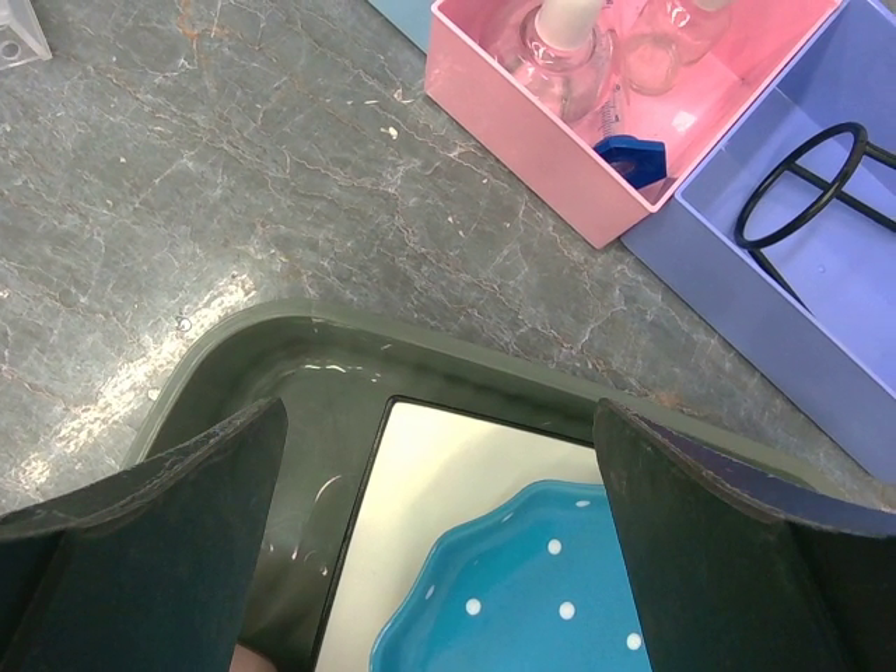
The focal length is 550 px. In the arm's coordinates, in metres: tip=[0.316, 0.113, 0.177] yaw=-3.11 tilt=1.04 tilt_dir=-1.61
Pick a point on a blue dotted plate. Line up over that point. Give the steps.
Blue dotted plate: pixel (521, 588)
Where the gripper would land: (409, 421)
Gap right in the image ≈ 0.052 m
Gap up in the image ≈ -0.077 m
Image right, in the arm's axes = (cos(yaw), sin(yaw)) = (cos(-3.11), sin(-3.11)) = (-1.000, -0.032)
Image up, in the arm's axes = (-sin(yaw), cos(yaw)) = (0.032, -1.000)
Move = gap right × image right + gap up × image up = 0.052 × (-1.000, -0.032) + (-0.077) × (0.032, -1.000) = (-0.054, 0.075) m
New position = tip + move = (0.316, 0.113) + (-0.054, 0.075) = (0.262, 0.188) m
Distance to move = √((-0.054)² + 0.075²) = 0.092 m
Lined up to begin with (within 0.02 m)? 0.092 ≥ 0.02, so no
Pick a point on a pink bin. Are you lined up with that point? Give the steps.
Pink bin: pixel (536, 146)
Where the gripper would land: (409, 421)
Gap right in the image ≈ 0.067 m
Gap up in the image ≈ 0.146 m
Image right, in the arm's axes = (cos(yaw), sin(yaw)) = (cos(-3.11), sin(-3.11)) = (-1.000, -0.032)
Image up, in the arm's axes = (-sin(yaw), cos(yaw)) = (0.032, -1.000)
Move = gap right × image right + gap up × image up = 0.067 × (-1.000, -0.032) + 0.146 × (0.032, -1.000) = (-0.062, -0.148) m
New position = tip + move = (0.316, 0.113) + (-0.062, -0.148) = (0.254, -0.035) m
Distance to move = √((-0.062)² + (-0.148)²) = 0.160 m
Lined up (within 0.02 m)? 0.160 ≥ 0.02, so no
